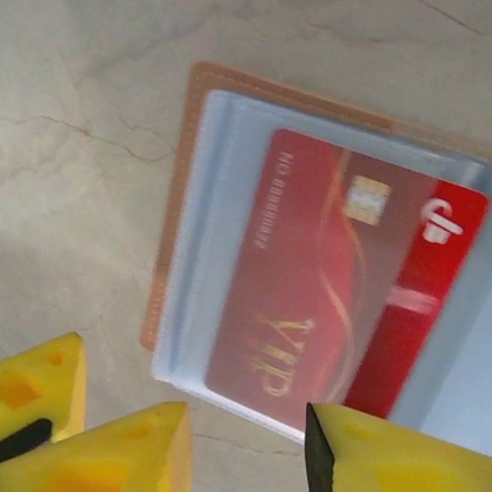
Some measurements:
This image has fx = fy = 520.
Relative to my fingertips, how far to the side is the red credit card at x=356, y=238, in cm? Taken left-right from the claw, the red credit card is located 2.8 cm to the right.
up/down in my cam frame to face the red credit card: In the wrist camera image, pointing straight at the red credit card requires the gripper to move up.
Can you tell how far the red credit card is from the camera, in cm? By my estimate, the red credit card is 13.2 cm from the camera.
